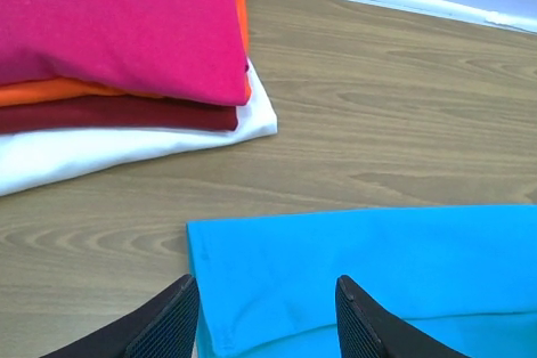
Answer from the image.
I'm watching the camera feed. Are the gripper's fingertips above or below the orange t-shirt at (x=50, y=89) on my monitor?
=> below
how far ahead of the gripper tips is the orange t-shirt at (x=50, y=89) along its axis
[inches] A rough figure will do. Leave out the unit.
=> 8
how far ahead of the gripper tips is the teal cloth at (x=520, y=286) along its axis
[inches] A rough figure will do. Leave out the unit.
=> 5
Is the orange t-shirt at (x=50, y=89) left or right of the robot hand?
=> left
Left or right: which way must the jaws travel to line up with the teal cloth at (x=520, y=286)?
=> right
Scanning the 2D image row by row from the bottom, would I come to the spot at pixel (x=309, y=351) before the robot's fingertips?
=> yes
